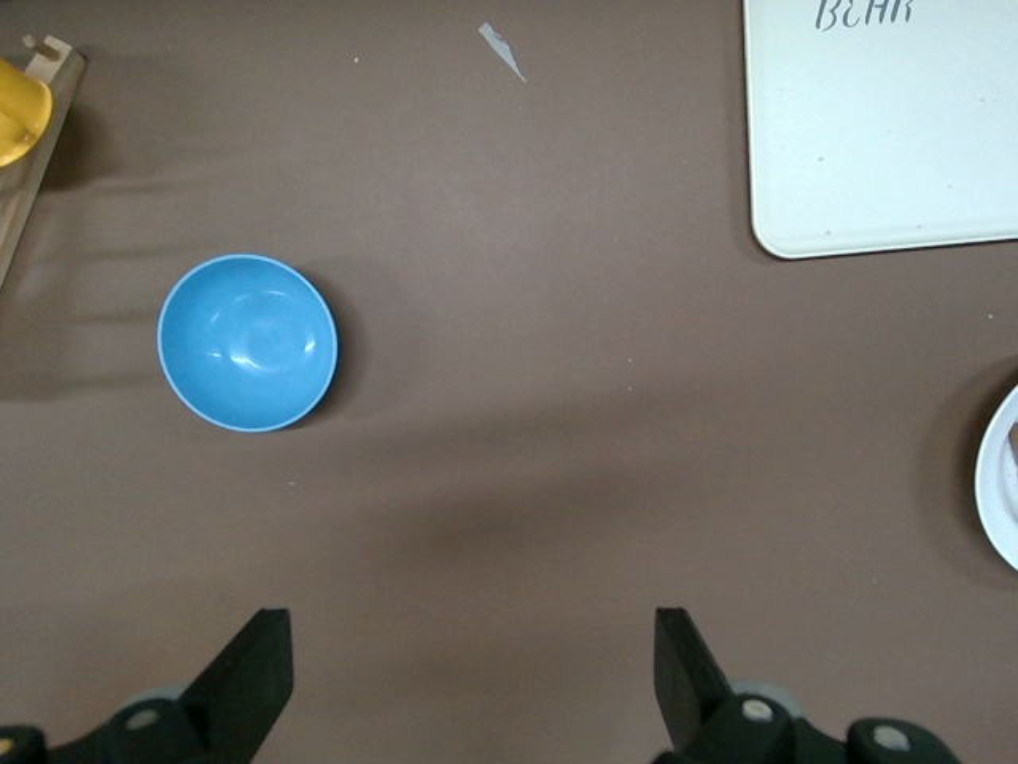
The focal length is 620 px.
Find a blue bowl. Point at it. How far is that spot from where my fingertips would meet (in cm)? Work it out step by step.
Where the fingertips would meet: at (475, 622), depth ≈ 16.4 cm
Blue bowl: at (248, 343), depth ≈ 50.2 cm
Ahead = object depth − fingertip depth = 50.2 − 16.4 = 33.8 cm
Right of the fingertips ≈ -20.6 cm
Down from the fingertips ≈ -10.0 cm
Total distance = √(ahead² + right² + down²) = √(33.8² + (-20.6)² + (-10.0)²) = 40.8 cm
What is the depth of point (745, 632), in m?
0.562
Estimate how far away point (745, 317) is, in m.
0.522
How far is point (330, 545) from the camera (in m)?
0.540
